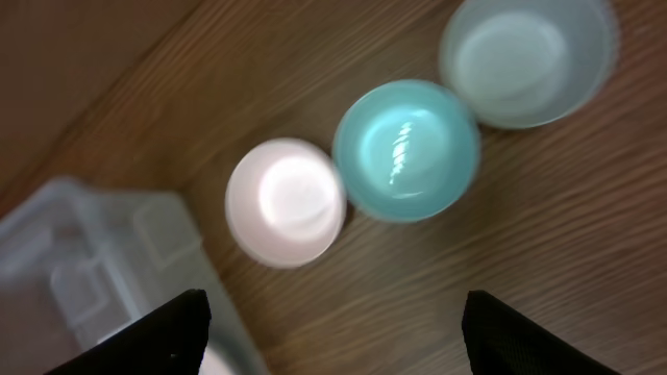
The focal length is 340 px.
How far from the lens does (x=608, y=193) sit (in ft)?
0.968

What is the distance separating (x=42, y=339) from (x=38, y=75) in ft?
1.220

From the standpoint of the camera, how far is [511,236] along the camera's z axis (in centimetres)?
31.7

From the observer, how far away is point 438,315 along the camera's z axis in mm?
339

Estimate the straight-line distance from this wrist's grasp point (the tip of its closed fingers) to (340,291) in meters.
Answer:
0.280

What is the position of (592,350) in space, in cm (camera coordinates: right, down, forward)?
(23.9, 15.0, 30.5)

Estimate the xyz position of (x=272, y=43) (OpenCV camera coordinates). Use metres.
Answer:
(-0.063, -0.157, 0.369)

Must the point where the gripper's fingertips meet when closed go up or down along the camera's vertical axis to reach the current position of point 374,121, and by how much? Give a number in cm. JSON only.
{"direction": "up", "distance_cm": 9.9}

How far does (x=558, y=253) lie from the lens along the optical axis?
12.12 inches

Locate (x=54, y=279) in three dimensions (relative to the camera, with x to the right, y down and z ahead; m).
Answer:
(-0.385, 0.131, 0.468)

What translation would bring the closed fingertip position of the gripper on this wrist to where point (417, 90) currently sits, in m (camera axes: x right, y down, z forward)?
(0.080, -0.123, 0.214)

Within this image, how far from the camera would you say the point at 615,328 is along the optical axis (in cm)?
30.0

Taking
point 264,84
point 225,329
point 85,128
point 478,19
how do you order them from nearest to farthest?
point 478,19 → point 264,84 → point 225,329 → point 85,128

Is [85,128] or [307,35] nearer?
[307,35]

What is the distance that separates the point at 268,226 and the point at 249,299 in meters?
0.093

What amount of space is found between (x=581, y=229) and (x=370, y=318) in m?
0.216

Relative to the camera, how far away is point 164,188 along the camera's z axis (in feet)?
1.364

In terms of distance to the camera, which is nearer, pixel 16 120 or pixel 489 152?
pixel 489 152

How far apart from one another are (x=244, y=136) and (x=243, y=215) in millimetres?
91

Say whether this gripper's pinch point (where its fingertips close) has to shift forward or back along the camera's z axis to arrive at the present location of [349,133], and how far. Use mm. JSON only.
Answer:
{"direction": "forward", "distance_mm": 229}

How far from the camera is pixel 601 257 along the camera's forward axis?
0.299 metres

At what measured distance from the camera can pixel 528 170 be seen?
1.018ft

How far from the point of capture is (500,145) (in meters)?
0.316

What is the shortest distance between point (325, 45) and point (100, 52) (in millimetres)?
297

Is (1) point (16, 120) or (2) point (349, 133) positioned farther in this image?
(1) point (16, 120)

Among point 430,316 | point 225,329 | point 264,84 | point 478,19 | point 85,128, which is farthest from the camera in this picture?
point 85,128

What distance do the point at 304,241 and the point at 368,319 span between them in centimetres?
10.7
